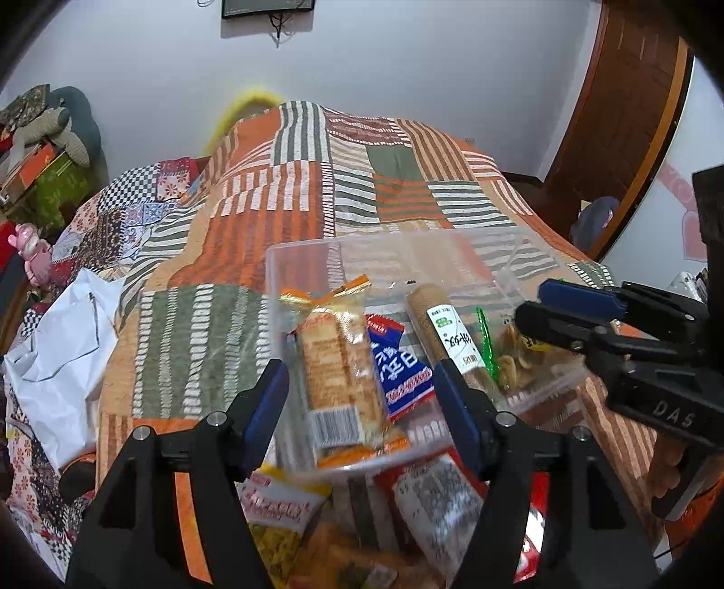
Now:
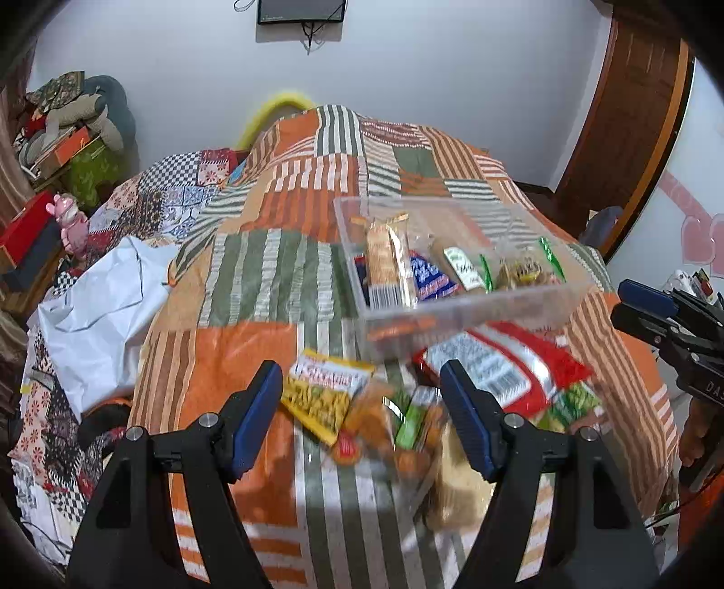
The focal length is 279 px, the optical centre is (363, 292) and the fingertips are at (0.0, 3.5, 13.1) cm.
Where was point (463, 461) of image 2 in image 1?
out of view
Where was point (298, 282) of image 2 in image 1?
[234, 365]
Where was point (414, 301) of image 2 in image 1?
[377, 429]
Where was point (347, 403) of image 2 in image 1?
[295, 546]
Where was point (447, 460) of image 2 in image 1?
out of view
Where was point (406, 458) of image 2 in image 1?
out of view
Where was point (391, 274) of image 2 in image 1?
[341, 391]
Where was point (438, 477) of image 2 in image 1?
out of view
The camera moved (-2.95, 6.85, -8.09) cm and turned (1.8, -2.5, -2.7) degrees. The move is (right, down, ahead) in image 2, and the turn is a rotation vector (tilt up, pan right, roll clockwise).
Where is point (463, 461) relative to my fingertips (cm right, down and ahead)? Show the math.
Match in image 1: out of view, so can't triangulate
Depth by eye ~ 14.7 cm
Right of the camera ~ 6.4 cm
Down from the camera ~ 10.8 cm
From the fingertips = (right, down, depth) - fingertips = (6.4, 10.8, 14.7) - (0.0, 3.5, 13.1) = (6.4, 7.3, 1.6) cm
Would closing now pinch that exact spot? no
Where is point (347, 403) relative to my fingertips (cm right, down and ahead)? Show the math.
Match in image 1: (295, 546)
Lens distortion: too large to triangulate
Depth by eye ~ 18.2 cm
Right of the camera ~ -1.1 cm
Down from the camera ~ 7.7 cm
From the fingertips = (right, down, depth) - fingertips = (-1.1, 7.7, 18.2) - (0.0, 3.5, 13.1) = (-1.1, 4.2, 5.1) cm
Would closing now pinch that exact spot? no
